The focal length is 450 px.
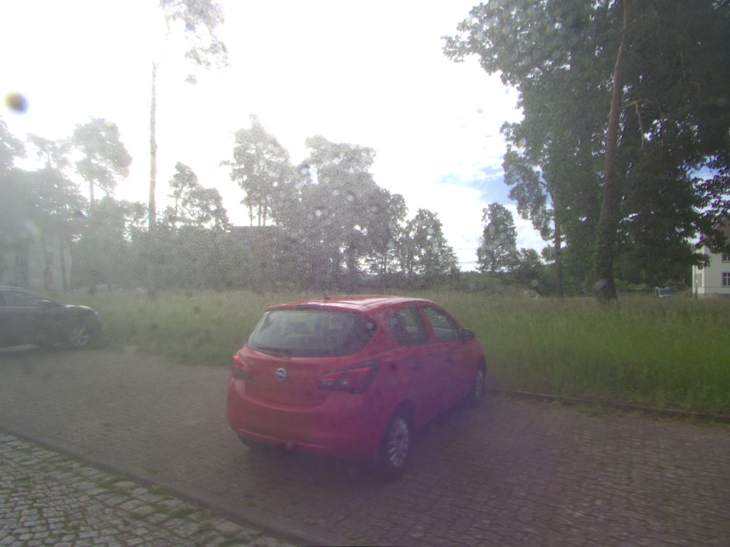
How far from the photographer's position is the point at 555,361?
22.4 feet

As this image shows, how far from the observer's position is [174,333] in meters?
11.6

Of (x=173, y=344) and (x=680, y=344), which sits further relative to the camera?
(x=173, y=344)

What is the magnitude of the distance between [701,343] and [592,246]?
2306cm

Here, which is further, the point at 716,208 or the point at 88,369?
the point at 716,208

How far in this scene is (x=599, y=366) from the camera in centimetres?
653

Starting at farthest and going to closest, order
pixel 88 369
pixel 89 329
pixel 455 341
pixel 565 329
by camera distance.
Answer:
pixel 89 329, pixel 88 369, pixel 565 329, pixel 455 341

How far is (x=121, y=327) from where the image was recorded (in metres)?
12.3

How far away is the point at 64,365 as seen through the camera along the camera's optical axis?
8838 millimetres

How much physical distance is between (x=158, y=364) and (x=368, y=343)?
6874 millimetres

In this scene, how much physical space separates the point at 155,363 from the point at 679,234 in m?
19.8

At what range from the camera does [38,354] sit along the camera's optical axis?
10.2 m

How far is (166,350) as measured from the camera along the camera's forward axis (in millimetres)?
10240

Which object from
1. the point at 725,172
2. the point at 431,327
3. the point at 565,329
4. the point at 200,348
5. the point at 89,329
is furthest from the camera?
the point at 725,172

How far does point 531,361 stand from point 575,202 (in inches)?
883

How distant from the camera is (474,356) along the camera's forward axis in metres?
5.57

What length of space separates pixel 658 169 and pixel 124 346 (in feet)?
64.8

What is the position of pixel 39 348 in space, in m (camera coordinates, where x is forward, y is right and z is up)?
(11.27, -8.35, -1.84)

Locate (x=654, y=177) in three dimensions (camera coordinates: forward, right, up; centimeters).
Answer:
(1749, 1107, 354)

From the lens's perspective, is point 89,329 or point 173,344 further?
point 89,329

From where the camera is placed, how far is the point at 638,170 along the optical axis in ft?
59.2

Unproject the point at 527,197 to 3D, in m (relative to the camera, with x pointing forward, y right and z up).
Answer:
(46.62, 16.65, 7.56)

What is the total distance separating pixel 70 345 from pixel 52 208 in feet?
242
